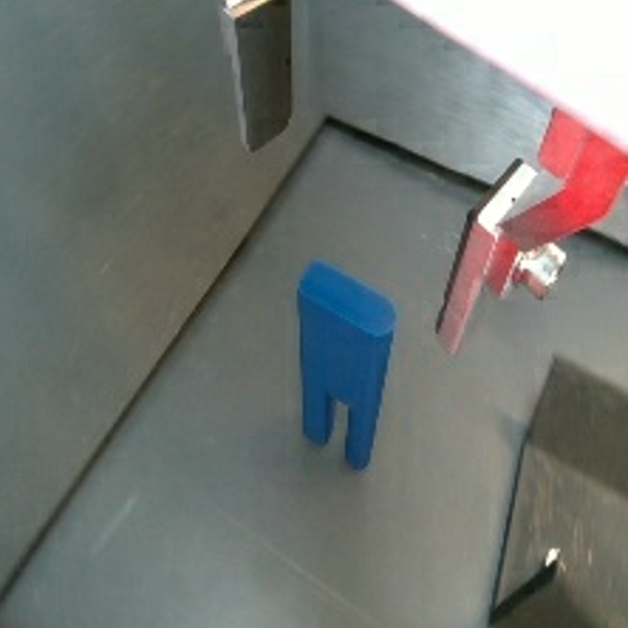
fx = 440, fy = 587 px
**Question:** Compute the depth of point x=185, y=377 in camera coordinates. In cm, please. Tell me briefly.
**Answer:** Measured from the camera, point x=185, y=377 is 27.2 centimetres away.

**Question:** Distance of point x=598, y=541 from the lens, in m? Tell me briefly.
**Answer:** The distance between the lens and point x=598, y=541 is 0.221 metres.

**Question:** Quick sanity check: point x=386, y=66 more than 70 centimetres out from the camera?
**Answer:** No.

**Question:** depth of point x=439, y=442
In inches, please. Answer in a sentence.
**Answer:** Relative to the camera, point x=439, y=442 sits at a depth of 10.0 inches.

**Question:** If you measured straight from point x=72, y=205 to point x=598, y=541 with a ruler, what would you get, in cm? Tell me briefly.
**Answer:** The distance from point x=72, y=205 to point x=598, y=541 is 30.7 centimetres.

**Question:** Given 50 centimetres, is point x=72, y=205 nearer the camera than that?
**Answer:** Yes.

